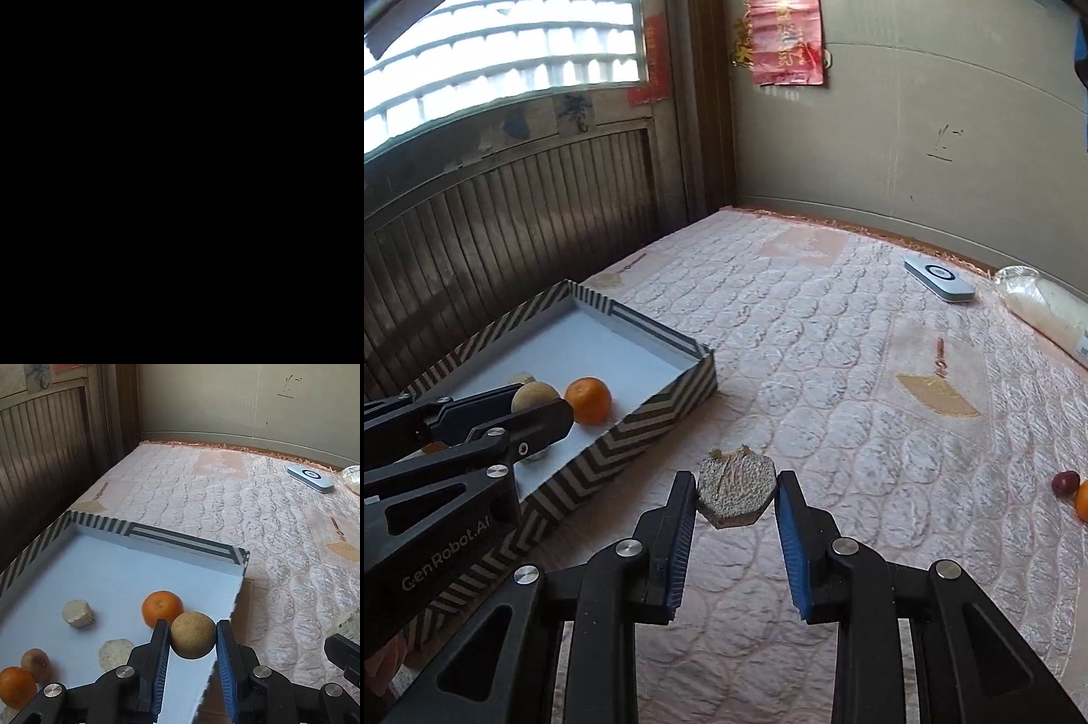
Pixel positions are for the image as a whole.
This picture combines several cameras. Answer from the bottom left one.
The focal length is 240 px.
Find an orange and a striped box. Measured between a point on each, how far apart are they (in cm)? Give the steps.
Orange: pixel (162, 607), depth ≈ 18.2 cm
Striped box: pixel (155, 535), depth ≈ 24.3 cm
Gap in the image plane ≈ 6.7 cm
Depth gap = 24.3 − 18.2 = 6.1 cm
Distance = √(gap in the image plane² + depth gap²) = √(6.7² + 6.1²) = 9.1 cm
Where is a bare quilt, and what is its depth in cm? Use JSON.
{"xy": [292, 558], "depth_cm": 26.4}
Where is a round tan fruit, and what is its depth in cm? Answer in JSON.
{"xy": [193, 640], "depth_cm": 10.9}
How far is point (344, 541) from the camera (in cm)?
29.4
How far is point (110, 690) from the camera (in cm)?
6.8
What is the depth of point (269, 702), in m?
0.064
